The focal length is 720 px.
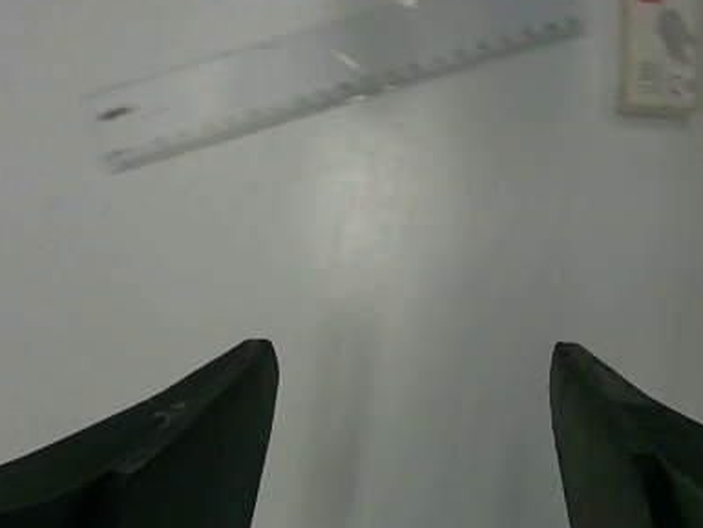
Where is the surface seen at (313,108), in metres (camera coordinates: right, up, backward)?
(-0.015, 0.064, -0.298)

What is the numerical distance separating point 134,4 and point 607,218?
0.213 meters

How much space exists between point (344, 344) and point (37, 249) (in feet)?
0.428

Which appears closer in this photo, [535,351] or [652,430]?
[652,430]

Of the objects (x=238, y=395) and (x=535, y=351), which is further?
(x=535, y=351)

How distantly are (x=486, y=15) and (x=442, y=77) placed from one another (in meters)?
0.032

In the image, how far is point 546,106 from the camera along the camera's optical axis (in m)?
0.291

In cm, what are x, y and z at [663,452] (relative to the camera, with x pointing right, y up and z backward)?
(3.8, -2.3, -8.2)

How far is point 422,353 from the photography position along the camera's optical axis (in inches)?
11.52

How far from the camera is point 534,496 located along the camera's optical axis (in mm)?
288

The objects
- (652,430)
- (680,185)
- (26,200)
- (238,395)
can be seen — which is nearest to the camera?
(652,430)

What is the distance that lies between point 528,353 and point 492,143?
88 millimetres

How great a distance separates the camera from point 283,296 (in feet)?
0.976

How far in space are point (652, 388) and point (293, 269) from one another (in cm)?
15.8

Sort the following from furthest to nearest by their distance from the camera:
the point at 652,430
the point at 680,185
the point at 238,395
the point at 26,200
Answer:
the point at 26,200 → the point at 680,185 → the point at 238,395 → the point at 652,430

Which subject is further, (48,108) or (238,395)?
(48,108)

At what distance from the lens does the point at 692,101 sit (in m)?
0.271

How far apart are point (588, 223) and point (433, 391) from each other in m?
0.095

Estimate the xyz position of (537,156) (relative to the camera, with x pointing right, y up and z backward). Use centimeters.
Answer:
(7.7, 4.5, -29.0)

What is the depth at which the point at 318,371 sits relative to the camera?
0.296m

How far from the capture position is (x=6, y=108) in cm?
30.8

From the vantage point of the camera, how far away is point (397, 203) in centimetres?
29.5

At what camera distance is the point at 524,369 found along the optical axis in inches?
11.39
